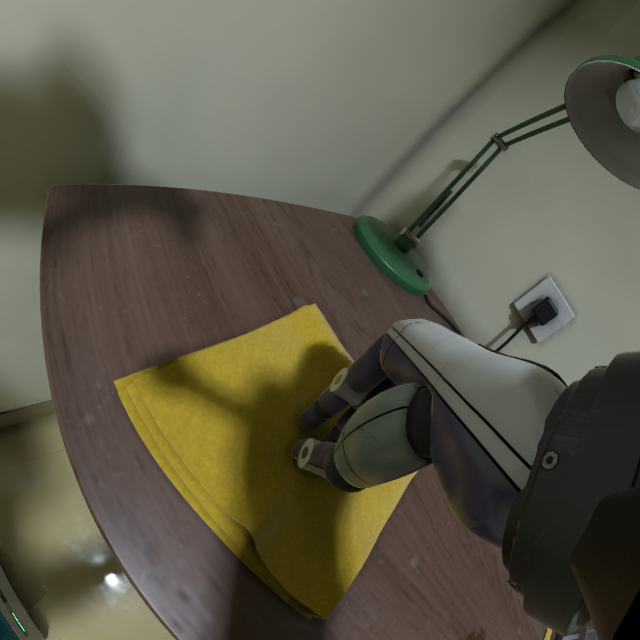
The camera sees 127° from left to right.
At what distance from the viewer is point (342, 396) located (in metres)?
0.150

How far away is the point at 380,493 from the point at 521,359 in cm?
15.7

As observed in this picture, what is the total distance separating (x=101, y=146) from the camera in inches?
7.89

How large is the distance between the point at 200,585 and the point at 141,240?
0.224 m

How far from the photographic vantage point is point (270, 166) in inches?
14.60

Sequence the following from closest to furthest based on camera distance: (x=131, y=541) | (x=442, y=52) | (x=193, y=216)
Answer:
(x=131, y=541) < (x=193, y=216) < (x=442, y=52)

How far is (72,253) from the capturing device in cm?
14.0

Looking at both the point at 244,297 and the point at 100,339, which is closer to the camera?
the point at 100,339

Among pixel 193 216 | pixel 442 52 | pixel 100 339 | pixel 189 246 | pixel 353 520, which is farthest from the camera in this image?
pixel 442 52

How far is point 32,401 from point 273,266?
0.752 metres

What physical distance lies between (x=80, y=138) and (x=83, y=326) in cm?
21.8

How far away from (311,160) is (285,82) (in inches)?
5.91

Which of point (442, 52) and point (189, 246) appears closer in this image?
point (189, 246)

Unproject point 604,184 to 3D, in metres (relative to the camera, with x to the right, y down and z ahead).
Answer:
(0.470, -0.224, 0.271)

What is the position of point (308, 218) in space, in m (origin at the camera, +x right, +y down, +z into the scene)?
(-0.015, -0.134, 0.364)

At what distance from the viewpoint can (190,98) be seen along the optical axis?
0.218m

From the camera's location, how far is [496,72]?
333 mm

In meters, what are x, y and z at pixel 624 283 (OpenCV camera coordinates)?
(0.498, -0.060, 0.279)

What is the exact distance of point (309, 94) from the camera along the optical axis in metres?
0.286

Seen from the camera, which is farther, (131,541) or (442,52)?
(442,52)

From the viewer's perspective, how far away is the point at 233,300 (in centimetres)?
20.9

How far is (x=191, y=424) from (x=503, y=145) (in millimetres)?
529

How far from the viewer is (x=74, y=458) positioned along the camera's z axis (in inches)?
3.51
